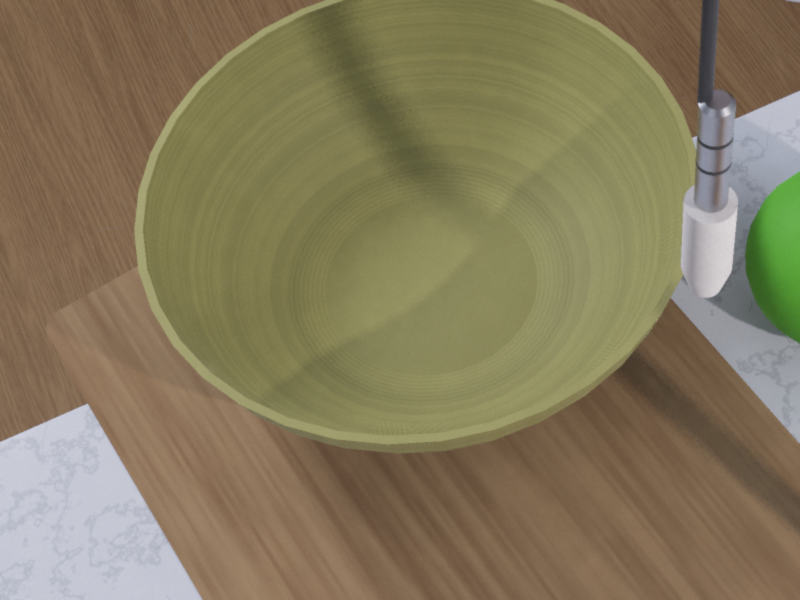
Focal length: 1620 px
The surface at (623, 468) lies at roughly 22.1 inches from the camera.
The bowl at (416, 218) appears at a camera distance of 24.5 inches.
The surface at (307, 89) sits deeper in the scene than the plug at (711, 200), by 12.9 inches.
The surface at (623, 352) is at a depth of 20.2 inches.
